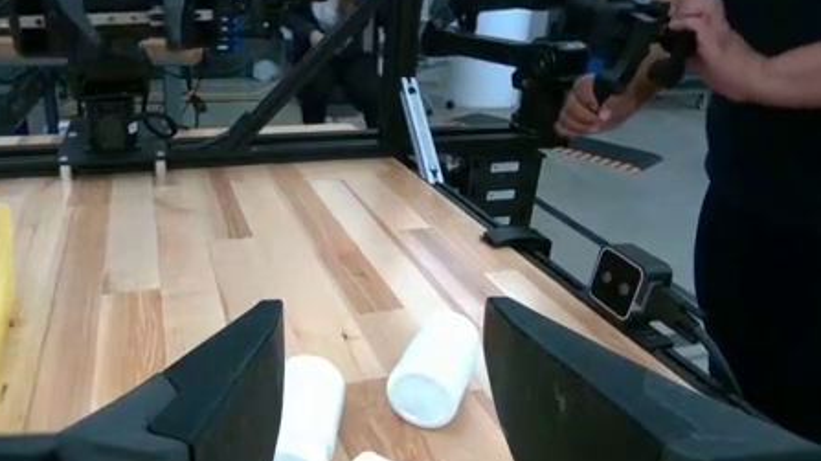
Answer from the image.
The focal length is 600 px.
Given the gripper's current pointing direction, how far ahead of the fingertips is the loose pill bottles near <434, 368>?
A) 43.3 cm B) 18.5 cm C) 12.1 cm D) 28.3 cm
B
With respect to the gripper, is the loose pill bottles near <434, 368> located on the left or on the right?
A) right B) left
A
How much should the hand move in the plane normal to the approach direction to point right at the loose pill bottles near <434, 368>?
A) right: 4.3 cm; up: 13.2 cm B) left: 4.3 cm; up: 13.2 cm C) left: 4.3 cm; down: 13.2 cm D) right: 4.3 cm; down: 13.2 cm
D
